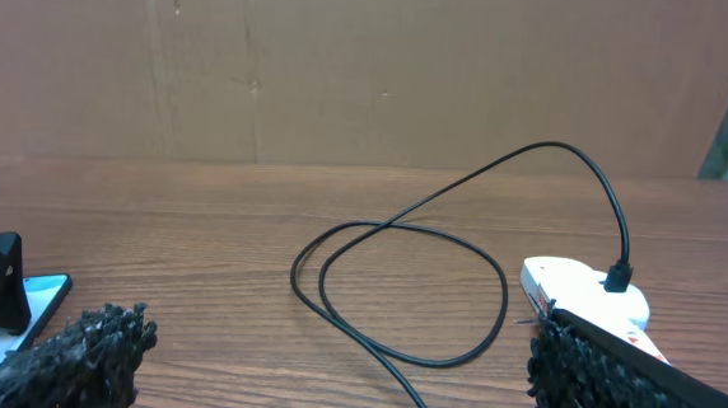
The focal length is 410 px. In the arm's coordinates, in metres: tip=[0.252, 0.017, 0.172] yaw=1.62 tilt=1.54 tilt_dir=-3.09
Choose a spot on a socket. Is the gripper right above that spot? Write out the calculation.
Socket: at (575, 292)
Spot straight below the gripper: below the picture
Offset right in the picture ≈ 0.166 m
Offset up in the picture ≈ 0.156 m
Picture right, in the arm's axes = (cos(yaw), sin(yaw)) = (cos(1.62), sin(1.62)) = (-0.049, 0.999)
Picture up, in the arm's axes = (-sin(yaw), cos(yaw)) = (-0.999, -0.049)
Move = offset right * picture right + offset up * picture up = 0.166 * (-0.049, 0.999) + 0.156 * (-0.999, -0.049) = (-0.164, 0.158) m
New position = tip + move = (0.252, 0.017) + (-0.164, 0.158) = (0.088, 0.175) m
Length of the move = sqrt((-0.164)^2 + 0.158^2) = 0.228 m
Lined up (within 0.02 m)? 0.228 >= 0.02, so no
